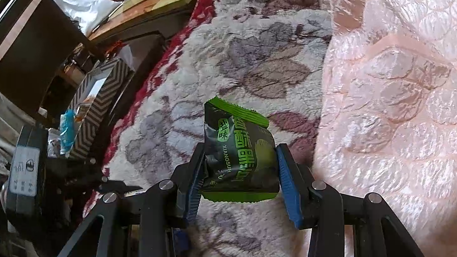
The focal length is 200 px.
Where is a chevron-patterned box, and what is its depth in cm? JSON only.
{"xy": [97, 82], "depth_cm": 44.6}
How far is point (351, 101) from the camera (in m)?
0.124
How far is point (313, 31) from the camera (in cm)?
24.3
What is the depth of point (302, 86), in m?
0.209
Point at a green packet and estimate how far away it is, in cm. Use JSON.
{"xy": [240, 159], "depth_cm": 9.2}
